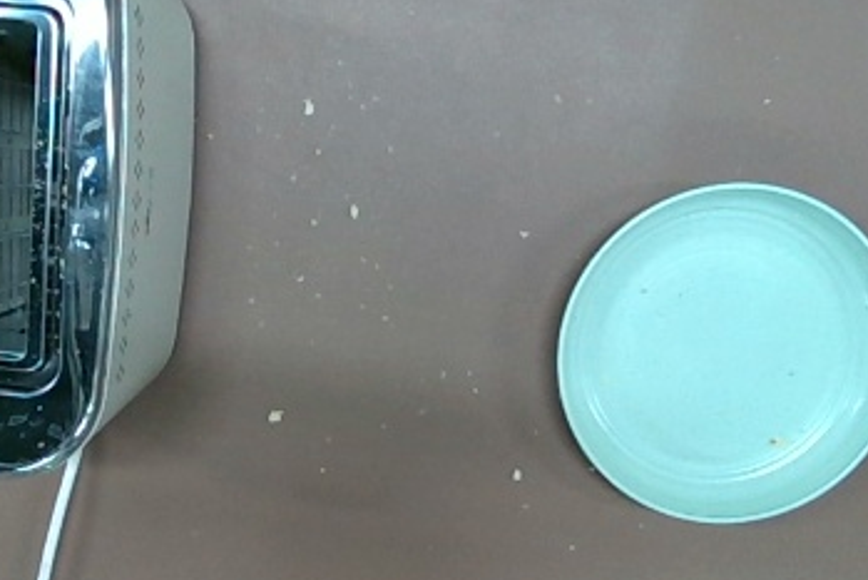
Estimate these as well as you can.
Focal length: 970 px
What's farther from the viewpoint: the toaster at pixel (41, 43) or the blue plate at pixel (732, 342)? Of the toaster at pixel (41, 43) and the blue plate at pixel (732, 342), the camera is farther from the blue plate.
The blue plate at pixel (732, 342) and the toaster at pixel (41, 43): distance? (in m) Measured point to point, the blue plate at pixel (732, 342) and the toaster at pixel (41, 43) are 0.413 m apart.
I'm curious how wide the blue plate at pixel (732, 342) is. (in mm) Side to side, the width of the blue plate at pixel (732, 342) is about 198 mm.
